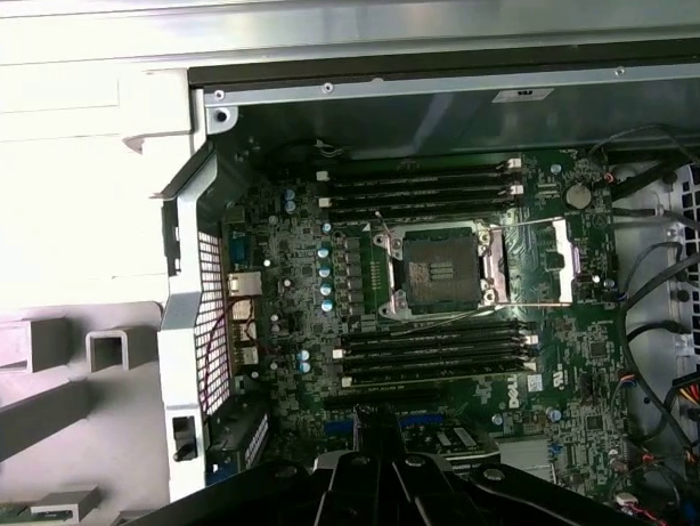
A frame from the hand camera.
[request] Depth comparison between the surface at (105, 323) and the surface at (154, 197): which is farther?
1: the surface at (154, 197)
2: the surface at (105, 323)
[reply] 2
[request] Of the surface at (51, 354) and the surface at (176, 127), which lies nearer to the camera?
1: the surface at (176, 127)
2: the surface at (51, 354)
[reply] 1
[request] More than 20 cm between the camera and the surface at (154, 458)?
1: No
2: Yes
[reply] 2
